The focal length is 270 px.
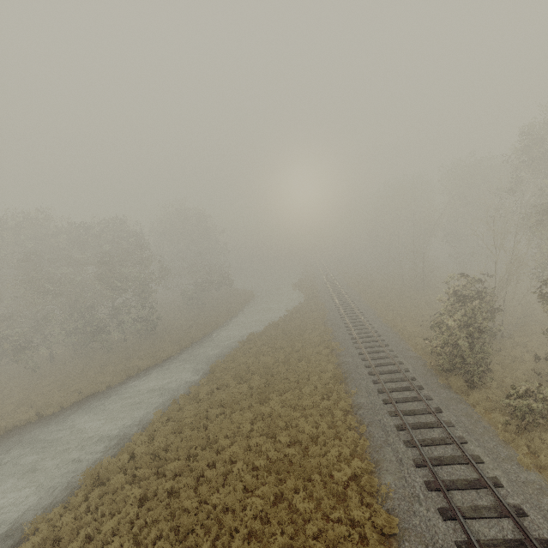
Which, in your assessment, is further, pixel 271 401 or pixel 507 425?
pixel 271 401

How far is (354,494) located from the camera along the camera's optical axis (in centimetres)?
1028

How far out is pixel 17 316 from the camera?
25985 millimetres

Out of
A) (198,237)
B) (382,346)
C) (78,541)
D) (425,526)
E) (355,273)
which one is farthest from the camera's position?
(355,273)

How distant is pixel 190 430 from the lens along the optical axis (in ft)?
49.3

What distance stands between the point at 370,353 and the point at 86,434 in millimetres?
19639

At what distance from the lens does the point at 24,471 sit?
14.9 meters

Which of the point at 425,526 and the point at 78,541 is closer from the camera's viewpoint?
the point at 425,526

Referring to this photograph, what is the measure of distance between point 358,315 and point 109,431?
23.3 metres

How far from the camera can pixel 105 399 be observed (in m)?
21.1

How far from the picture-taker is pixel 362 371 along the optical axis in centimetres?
1811

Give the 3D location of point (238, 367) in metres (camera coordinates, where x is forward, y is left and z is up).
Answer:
(22.18, 2.83, -7.59)

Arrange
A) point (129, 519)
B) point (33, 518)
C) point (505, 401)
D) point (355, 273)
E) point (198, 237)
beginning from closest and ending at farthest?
1. point (129, 519)
2. point (33, 518)
3. point (505, 401)
4. point (198, 237)
5. point (355, 273)

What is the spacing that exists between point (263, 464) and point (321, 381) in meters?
6.98

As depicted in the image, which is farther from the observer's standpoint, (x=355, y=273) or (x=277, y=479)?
(x=355, y=273)

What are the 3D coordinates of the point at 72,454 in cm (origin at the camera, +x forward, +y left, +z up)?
(1569, 1150, -1031)

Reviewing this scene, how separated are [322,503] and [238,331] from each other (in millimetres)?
23056

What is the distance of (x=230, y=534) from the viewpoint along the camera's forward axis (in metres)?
9.88

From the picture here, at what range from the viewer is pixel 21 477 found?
14.5 meters

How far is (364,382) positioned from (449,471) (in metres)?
6.85

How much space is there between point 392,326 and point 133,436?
22002 millimetres

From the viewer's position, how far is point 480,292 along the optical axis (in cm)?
1651

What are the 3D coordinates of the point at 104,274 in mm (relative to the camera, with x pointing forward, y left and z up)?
(29693, 18337, -53)
